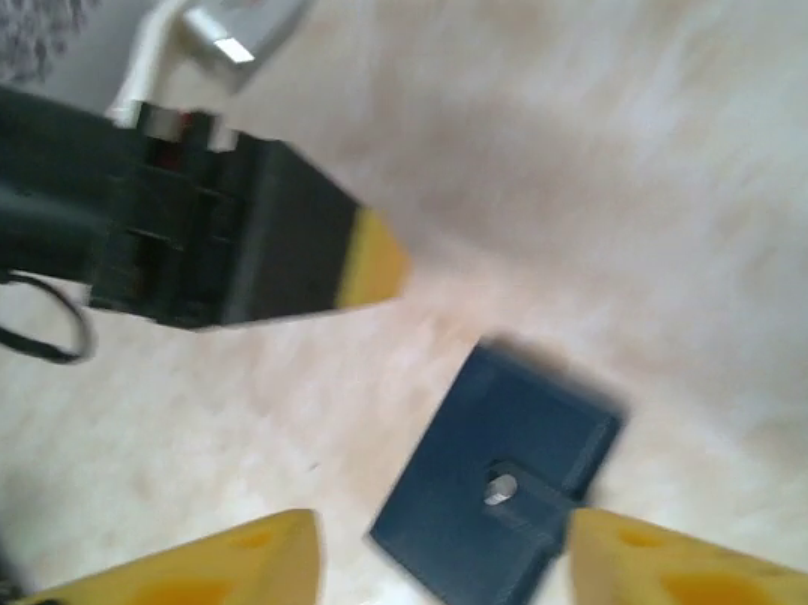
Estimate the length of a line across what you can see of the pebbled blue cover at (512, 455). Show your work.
Physical size ≈ 10.5 cm
Edge pixels: (434, 594), (557, 378)
Apparent size = √((557 - 434)² + (594 - 378)²) = 249 px
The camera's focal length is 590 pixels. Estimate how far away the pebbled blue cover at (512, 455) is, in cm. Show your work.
Depth = focal length · physical size / apparent size = 590 · 10.5 / 249 = 24.9 cm
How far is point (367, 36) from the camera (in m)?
0.421
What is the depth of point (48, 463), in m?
0.416
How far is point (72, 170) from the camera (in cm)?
17.2
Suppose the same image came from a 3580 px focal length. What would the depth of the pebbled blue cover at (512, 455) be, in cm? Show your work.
Depth = focal length · physical size / apparent size = 3580 · 10.5 / 249 = 151.0 cm
